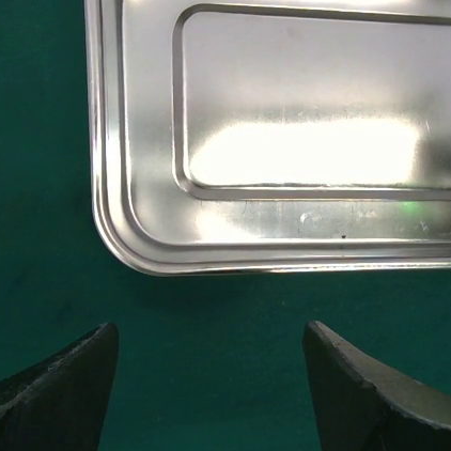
Question: How far is the cloth at pixel x=14, y=213 from me, looking through this camera in centimetres? Reply in plain English.
Answer: Somewhere near 20.5 centimetres.

Question: Do I correct left or right to get aligned with the cloth at pixel x=14, y=213? Reply in plain English.
Answer: Easy: left.

